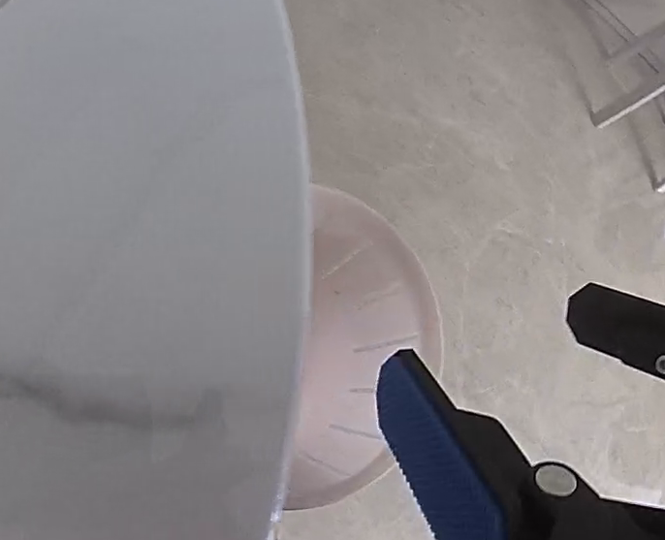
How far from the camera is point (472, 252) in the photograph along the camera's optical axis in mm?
1192

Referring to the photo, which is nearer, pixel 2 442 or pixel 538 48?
pixel 2 442

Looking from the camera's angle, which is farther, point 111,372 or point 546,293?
point 546,293

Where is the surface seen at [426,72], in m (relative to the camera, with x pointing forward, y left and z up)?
(1.270, -0.222, 0.425)

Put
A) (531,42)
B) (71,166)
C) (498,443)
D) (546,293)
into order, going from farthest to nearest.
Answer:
1. (531,42)
2. (546,293)
3. (71,166)
4. (498,443)

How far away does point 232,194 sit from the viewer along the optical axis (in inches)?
8.42

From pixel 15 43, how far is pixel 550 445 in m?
1.230

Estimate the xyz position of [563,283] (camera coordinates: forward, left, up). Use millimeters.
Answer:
(1279, -525, -39)

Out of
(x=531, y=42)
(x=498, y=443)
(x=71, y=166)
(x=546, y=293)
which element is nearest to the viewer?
(x=498, y=443)

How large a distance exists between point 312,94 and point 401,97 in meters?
0.207

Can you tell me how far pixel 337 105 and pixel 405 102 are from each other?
165 millimetres

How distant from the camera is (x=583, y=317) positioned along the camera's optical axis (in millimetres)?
164

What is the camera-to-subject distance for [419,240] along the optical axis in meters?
1.147

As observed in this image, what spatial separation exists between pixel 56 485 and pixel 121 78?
0.149 metres

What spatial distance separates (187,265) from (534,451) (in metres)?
1.127

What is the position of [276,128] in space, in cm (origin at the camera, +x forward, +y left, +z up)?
(22.7, 2.1, 5.5)

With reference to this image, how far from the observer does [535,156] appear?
134.0 cm

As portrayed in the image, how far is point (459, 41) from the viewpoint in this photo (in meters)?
1.342

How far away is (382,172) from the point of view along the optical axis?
1.152 m

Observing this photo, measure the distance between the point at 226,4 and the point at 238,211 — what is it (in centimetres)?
9.4

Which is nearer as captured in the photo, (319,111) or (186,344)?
(186,344)

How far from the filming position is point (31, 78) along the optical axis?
19.3 centimetres

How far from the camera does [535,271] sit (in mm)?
1251
